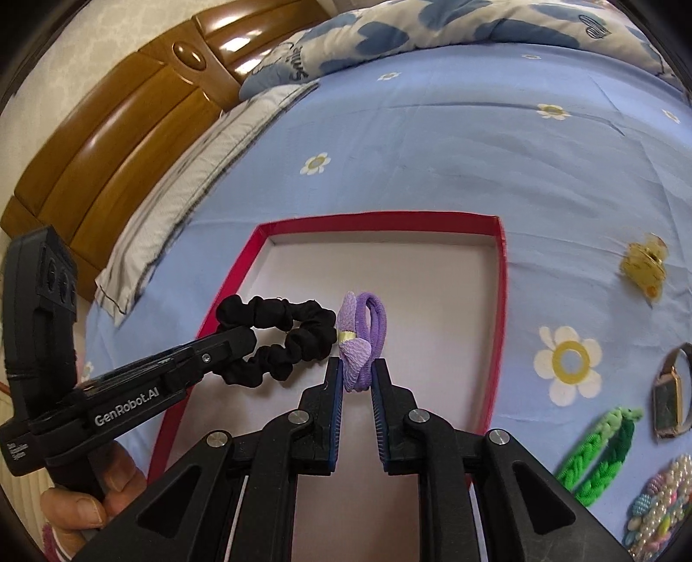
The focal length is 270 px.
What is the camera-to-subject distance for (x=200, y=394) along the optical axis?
0.193m

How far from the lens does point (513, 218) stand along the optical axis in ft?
0.537

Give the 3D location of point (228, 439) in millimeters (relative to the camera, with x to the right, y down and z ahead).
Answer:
(-35, 41, 62)

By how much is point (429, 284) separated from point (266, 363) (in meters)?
0.114

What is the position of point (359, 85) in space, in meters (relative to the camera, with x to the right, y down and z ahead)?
(0.014, -0.439, 0.425)

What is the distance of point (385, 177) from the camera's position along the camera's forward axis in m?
0.243

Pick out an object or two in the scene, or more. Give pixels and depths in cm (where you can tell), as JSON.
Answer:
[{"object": "green braided hair tie", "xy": [600, 453]}, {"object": "yellow clip", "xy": [647, 268]}, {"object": "wooden headboard", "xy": [129, 129]}, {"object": "black scrunchie", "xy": [277, 337], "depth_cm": 18.9}, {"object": "purple bow hair tie", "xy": [361, 341]}, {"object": "watch", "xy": [667, 397]}]

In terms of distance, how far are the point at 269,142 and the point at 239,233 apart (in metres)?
0.269

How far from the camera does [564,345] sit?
11.2cm

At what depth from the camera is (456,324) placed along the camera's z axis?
0.482ft

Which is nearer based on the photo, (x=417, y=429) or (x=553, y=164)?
(x=417, y=429)

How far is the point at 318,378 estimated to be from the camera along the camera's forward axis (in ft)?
0.538

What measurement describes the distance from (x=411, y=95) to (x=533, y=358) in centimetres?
39.5

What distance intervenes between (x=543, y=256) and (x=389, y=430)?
150mm

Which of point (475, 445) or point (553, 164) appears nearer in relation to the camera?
point (475, 445)

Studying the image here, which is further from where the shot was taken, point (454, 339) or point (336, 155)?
point (336, 155)

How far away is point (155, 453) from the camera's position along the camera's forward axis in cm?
15.2

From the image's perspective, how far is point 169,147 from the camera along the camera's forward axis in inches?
24.51
